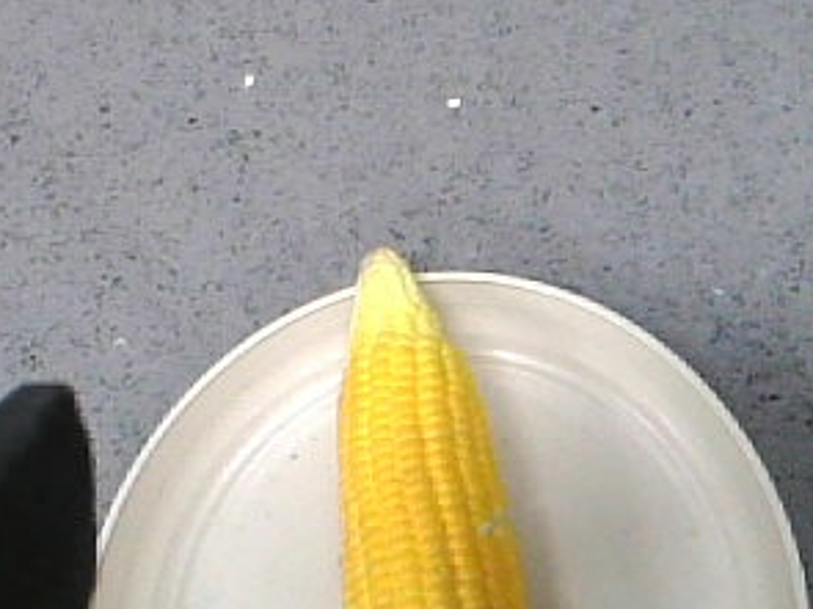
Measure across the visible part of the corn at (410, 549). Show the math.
Actual size ≈ 4.5 cm
Endpoints: (346, 557), (516, 537)
Apparent size = sqrt((516 - 346)^2 + (557 - 537)^2) = 171 px
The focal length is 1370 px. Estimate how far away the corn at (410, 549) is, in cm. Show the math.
Depth = focal length * actual size / apparent size = 1370 * 4.5 / 171 = 36.1 cm
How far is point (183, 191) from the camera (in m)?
0.461
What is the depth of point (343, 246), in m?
0.447
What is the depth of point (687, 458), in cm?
39.1
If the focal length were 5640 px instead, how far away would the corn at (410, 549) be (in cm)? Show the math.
Depth = focal length * actual size / apparent size = 5640 * 4.5 / 171 = 148.4 cm
